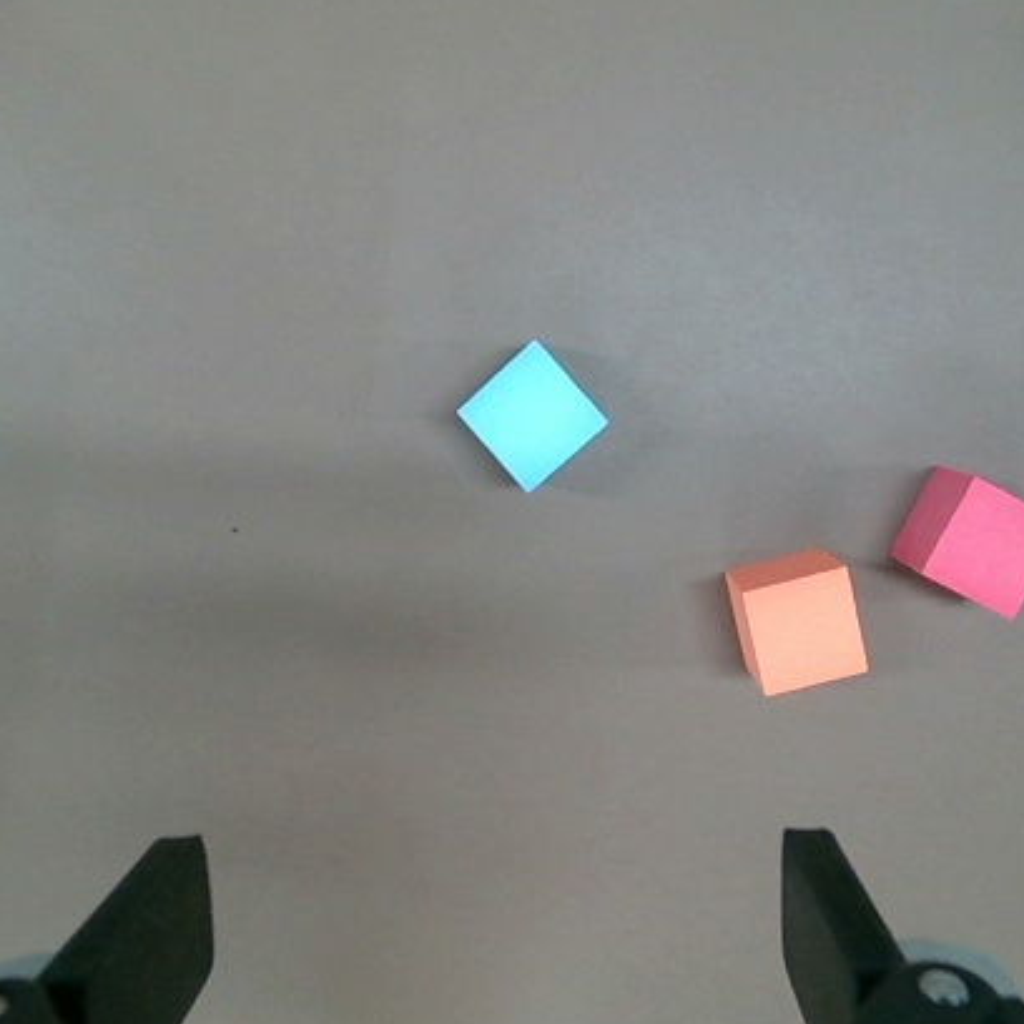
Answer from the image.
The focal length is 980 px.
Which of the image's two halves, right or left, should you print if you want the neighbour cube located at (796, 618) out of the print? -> Left
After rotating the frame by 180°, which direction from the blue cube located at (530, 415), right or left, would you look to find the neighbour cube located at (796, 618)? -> Left
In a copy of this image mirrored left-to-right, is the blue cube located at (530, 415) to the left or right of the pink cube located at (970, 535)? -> Right
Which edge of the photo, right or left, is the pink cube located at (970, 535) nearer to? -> Right
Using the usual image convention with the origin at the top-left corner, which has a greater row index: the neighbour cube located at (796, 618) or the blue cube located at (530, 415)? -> The neighbour cube
